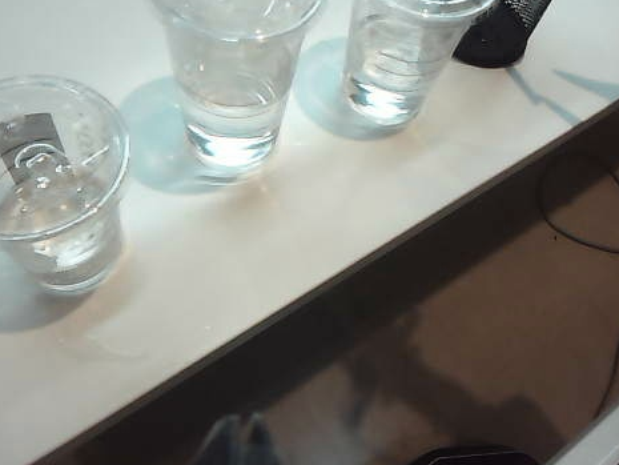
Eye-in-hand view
farther-by the spot at pixel (493, 259) vs the spot at pixel (404, 181)	33 inches
farther-by the spot at pixel (313, 295) vs the spot at pixel (7, 392)	2 inches
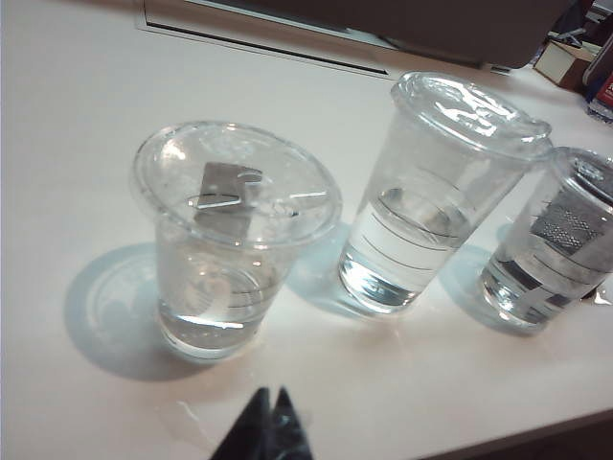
farther-by the spot at pixel (355, 173) vs the spot at pixel (470, 126)	9 inches
farther-by the spot at pixel (412, 59) vs the spot at pixel (525, 283)	20 inches
